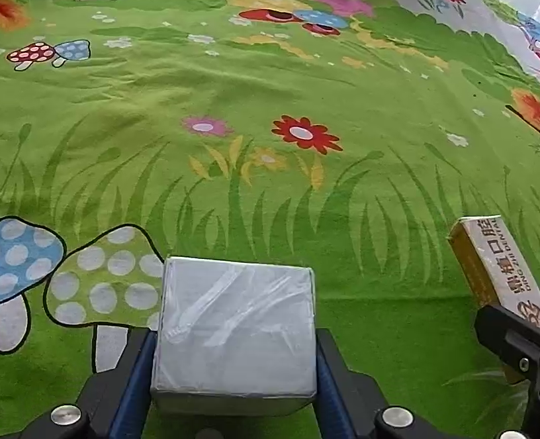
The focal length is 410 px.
is the spot at column 120, row 49 further away than 190 mm from cam
yes
is the spot at column 285, row 159 further away than 300 mm from cam
no
is the spot at column 527, row 323 further away than 90 mm from cam
yes
is the spot at column 511, row 118 further away than 200 mm from cam
yes
